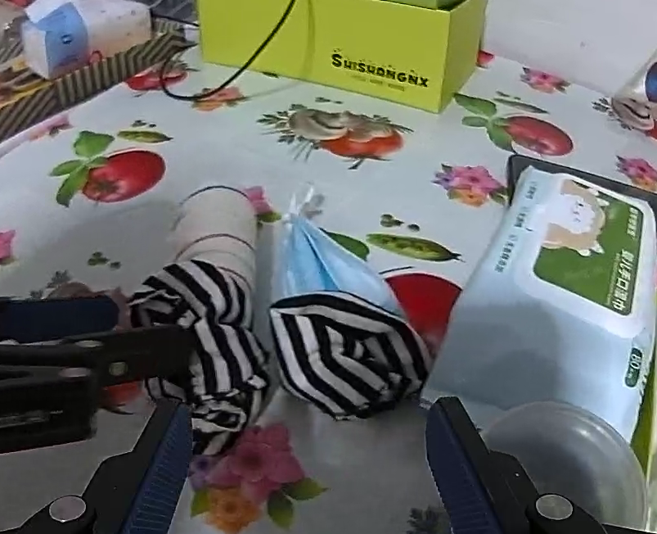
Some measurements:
[request] closest to cam between the spot at (179, 444) and the spot at (68, 301)?
[reply] the spot at (179, 444)
[request] In this picture, how far from the camera is the spot at (340, 324)?
[reply] 20.8 cm
[request] Which one is farther, camera-wise: the spot at (491, 471) or the spot at (336, 352)?
[reply] the spot at (336, 352)
[request] Which is nearer in depth, the spot at (159, 31) or the spot at (600, 10)?
[reply] the spot at (600, 10)
[request] Using depth, how far is the spot at (68, 301) from the spot at (600, 10)?
[reply] 55.2 cm
[request] How much distance lies between the spot at (159, 31) and the spot at (491, 471), point to point?
[reply] 62.1 cm
